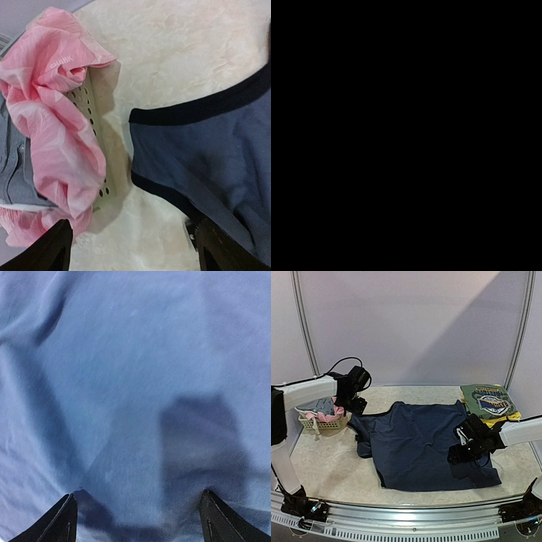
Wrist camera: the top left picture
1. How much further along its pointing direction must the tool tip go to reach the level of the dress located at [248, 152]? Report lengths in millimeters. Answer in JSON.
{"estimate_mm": 95}
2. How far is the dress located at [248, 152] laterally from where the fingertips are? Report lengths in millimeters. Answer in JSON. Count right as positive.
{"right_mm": 124}
